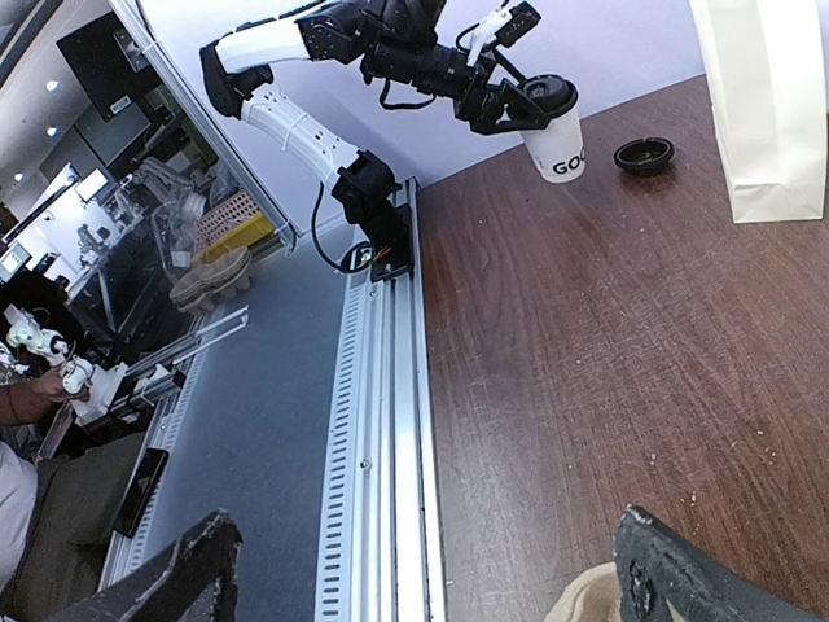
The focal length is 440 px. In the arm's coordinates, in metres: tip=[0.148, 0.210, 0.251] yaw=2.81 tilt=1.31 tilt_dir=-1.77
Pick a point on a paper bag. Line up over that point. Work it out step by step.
Paper bag: at (760, 44)
Where the gripper would land: below the picture
Gap right in the picture: about 0.316 m
Gap up in the picture: about 0.309 m
Picture right, in the arm's axes = (cos(yaw), sin(yaw)) = (cos(2.81), sin(2.81)) = (-0.946, 0.326)
Picture up, in the arm's axes = (-sin(yaw), cos(yaw)) = (-0.326, -0.946)
Move = gap right * picture right + gap up * picture up = 0.316 * (-0.946, 0.326) + 0.309 * (-0.326, -0.946) = (-0.400, -0.189) m
Goal = tip + move = (0.148, 0.210) + (-0.400, -0.189) = (-0.252, 0.021) m
Length of the move = sqrt((-0.400)^2 + (-0.189)^2) = 0.442 m
Already lined up (within 0.02 m)? 0.442 >= 0.02, so no
